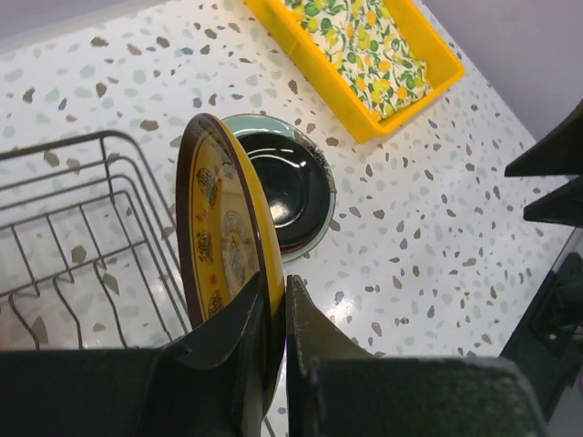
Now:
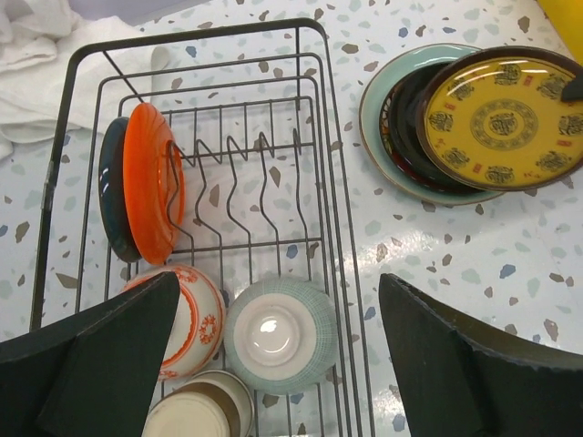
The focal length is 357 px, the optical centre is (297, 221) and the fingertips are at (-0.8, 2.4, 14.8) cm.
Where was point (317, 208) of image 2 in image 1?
[170, 302]
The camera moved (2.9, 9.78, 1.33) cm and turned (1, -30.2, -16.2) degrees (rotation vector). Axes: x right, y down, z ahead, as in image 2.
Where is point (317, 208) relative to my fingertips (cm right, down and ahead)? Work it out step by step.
Match in image 1: (170, 302)
Lens distortion: small
With the camera's turn undone = (170, 302) rotated by (-1, 30.2, 16.2) degrees = (344, 293)
Shift in y = 293 - 208 = 85 px
Pixels from centre = 293 - 221 = 72 px
Depth = (focal length * move down - pixels from centre * move ahead) / shift = (357 * 9.78 - 72 * 1.33) / 85 = (3491.46 - 95.76) / 85 = 3395.7 / 85 = 39.9 cm
Right of the camera = (x - centre x) * depth / focal length = (317 - 297) * 39.9 / 357 = 2.2 cm
Down from the camera = (y - centre y) * depth / focal length = (208 - 221) * 39.9 / 357 = -1.5 cm
Offset = (right, down, depth) - fingertips = (2.2, -1.5, 39.9) - (-0.8, 2.4, 14.8) = (3.0, -3.9, 25.1) cm
Between the fingers? no
